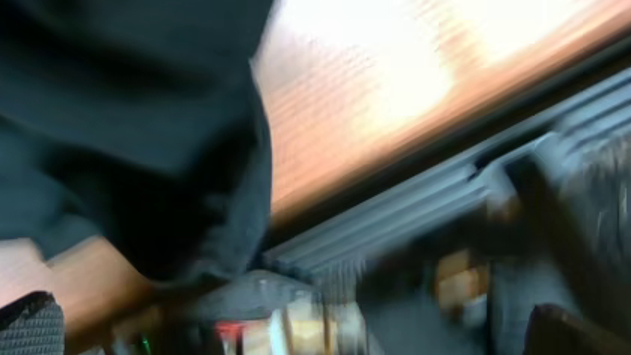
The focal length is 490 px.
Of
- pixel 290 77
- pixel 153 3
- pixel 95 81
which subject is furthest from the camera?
pixel 290 77

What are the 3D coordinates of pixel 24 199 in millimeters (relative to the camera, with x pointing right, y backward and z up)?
(-135, -221, -10)

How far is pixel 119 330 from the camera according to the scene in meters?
0.310

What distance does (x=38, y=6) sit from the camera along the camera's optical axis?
143 millimetres

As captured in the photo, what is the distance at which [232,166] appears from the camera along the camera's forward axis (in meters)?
0.219

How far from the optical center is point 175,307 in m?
0.309

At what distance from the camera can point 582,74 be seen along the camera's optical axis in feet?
0.733

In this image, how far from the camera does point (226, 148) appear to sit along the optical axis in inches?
8.36

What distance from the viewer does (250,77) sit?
0.612 feet

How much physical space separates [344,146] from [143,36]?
4.51 inches

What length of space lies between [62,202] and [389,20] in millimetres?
170

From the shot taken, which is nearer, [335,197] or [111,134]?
[111,134]

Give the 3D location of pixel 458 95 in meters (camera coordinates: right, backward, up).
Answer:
(0.066, -0.227, 0.038)

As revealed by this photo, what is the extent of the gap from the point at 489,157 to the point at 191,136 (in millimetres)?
143

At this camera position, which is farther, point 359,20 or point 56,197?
point 56,197

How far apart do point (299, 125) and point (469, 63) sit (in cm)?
7.8

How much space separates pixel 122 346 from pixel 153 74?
0.203 m

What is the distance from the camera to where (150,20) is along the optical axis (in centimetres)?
15.4

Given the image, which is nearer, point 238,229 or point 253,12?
point 253,12

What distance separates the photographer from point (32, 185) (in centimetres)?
21.4

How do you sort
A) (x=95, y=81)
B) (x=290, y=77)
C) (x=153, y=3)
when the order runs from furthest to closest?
1. (x=290, y=77)
2. (x=95, y=81)
3. (x=153, y=3)

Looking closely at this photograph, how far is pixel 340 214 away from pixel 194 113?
0.360 ft

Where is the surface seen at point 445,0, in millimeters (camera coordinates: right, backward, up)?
(47, -175, 64)
